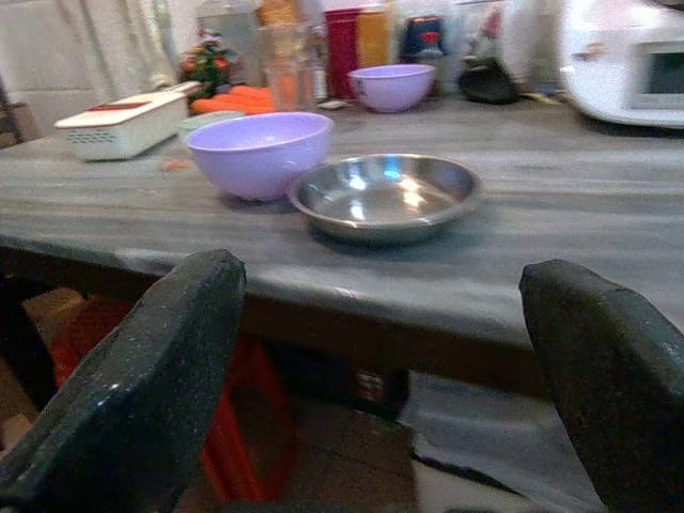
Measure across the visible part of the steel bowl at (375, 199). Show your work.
Real size ≈ 14.2 cm
Edges: (289, 199), (479, 199)
Apparent size = 479 − 289 = 190 px
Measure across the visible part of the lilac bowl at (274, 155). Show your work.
Real size ≈ 11.9 cm
Edges: (196, 165), (328, 149)
Apparent size = √((328 − 196)² + (165 − 149)²) = 133 px
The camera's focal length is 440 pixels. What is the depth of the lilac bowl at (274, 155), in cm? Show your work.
Depth = focal length × real size ÷ apparent size = 440 × 11.9 ÷ 133 = 39.4 cm
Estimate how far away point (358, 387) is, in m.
1.026
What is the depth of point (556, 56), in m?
0.546
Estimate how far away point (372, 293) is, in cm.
27.2
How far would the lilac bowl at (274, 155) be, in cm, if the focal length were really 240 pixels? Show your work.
Depth = focal length × real size ÷ apparent size = 240 × 11.9 ÷ 133 = 21.5 cm
